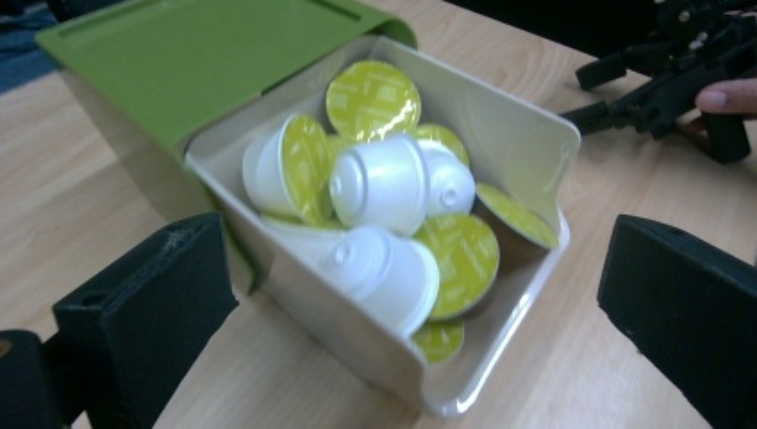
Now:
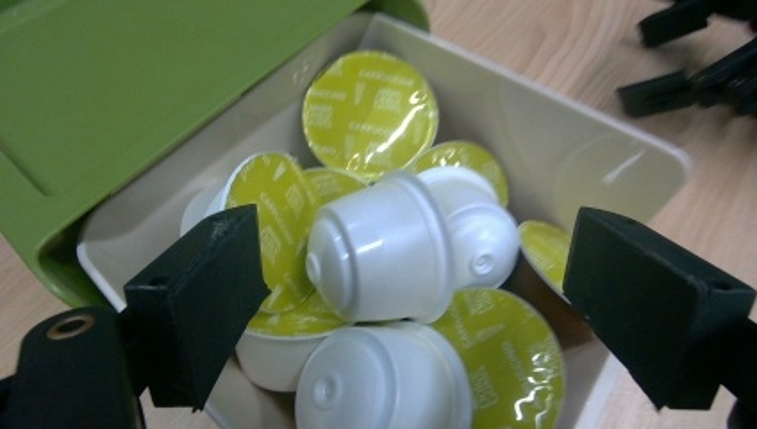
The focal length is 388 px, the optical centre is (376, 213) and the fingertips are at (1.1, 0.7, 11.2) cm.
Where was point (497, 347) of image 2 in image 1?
[456, 244]
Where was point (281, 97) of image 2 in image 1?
[312, 85]
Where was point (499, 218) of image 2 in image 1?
[462, 172]
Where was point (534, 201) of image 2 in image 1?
[489, 173]
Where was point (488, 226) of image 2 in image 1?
[455, 174]
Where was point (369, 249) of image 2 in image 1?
[376, 172]
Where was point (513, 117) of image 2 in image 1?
[474, 112]
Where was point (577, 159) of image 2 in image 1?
[521, 142]
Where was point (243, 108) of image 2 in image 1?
[282, 91]
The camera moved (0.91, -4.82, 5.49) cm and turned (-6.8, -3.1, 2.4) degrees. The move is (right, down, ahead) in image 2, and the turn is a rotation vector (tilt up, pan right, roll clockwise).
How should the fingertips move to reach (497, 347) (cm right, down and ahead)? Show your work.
Match in image 1: (456, 244)
Lens distortion: small
With the camera's turn undone = (456, 244) rotated by (6.8, 3.1, -2.4) degrees = (478, 194)
Disparity in y = 194 - 347 = -153 px
Pixels from centre = 194 - 213 = -19 px
Depth = (focal length · move down - pixels from centre · move ahead) / disparity = (388 · (-4.82) - (-19) · 5.49) / (-153) = (-1870.16 - (-104.31)) / (-153) = -1765.85 / (-153) = 11.5 cm
Right of the camera = (x - centre x) · depth / focal length = (497 - 376) · 11.5 / 388 = 3.6 cm
Down from the camera = (y - centre y) · depth / focal length = (347 - 213) · 11.5 / 388 = 4.0 cm
Offset = (right, down, depth) - fingertips = (3.6, 4.0, 11.5) - (1.1, 0.7, 11.2) = (2.5, 3.3, 0.3) cm
Between the fingers? no
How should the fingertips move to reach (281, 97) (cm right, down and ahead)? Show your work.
Match in image 1: (312, 85)
Lens distortion: small
With the camera's turn undone = (312, 85) rotated by (6.8, 3.1, -2.4) degrees = (324, 35)
Disparity in y = 35 - 97 = -62 px
Pixels from centre = 35 - 213 = -178 px
Depth = (focal length · move down - pixels from centre · move ahead) / disparity = (388 · (-4.82) - (-178) · 5.49) / (-62) = (-1870.16 - (-977.22)) / (-62) = -892.94 / (-62) = 14.4 cm
Right of the camera = (x - centre x) · depth / focal length = (281 - 376) · 14.4 / 388 = -3.5 cm
Down from the camera = (y - centre y) · depth / focal length = (97 - 213) · 14.4 / 388 = -4.3 cm
Offset = (right, down, depth) - fingertips = (-3.5, -4.3, 14.4) - (1.1, 0.7, 11.2) = (-4.6, -5.0, 3.2) cm
Between the fingers? no
